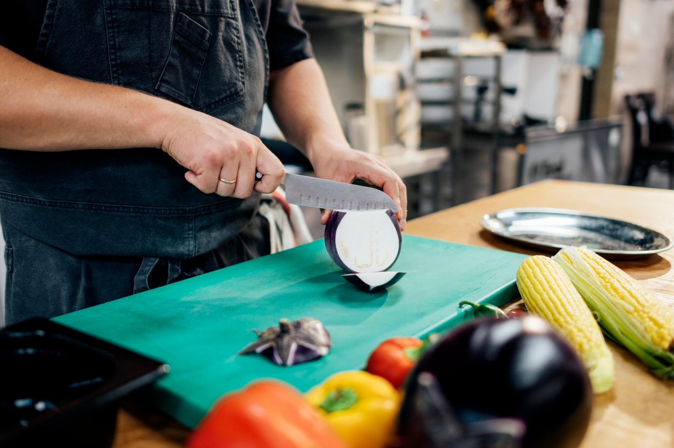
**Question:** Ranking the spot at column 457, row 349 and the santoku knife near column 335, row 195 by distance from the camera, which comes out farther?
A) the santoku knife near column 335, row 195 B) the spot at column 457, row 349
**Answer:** A

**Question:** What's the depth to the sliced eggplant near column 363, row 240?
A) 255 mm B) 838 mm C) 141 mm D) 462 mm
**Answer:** B

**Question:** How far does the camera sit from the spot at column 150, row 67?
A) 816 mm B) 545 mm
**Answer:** A

